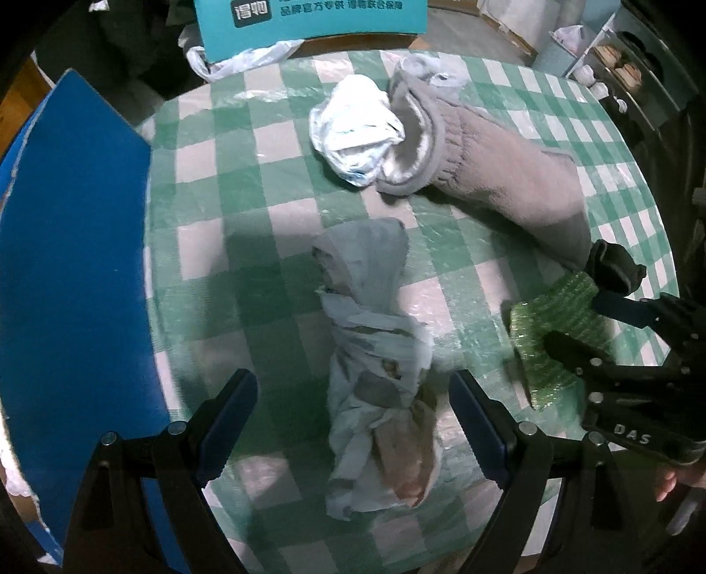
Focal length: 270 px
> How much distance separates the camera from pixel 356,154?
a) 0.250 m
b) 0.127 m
b)
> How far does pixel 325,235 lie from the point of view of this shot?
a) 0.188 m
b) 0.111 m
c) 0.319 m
b)
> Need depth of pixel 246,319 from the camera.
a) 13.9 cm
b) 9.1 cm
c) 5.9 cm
a)
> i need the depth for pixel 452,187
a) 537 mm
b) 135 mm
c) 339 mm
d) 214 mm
b)
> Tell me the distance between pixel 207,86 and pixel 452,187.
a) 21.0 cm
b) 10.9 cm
a)
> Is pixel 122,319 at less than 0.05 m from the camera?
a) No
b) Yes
a)
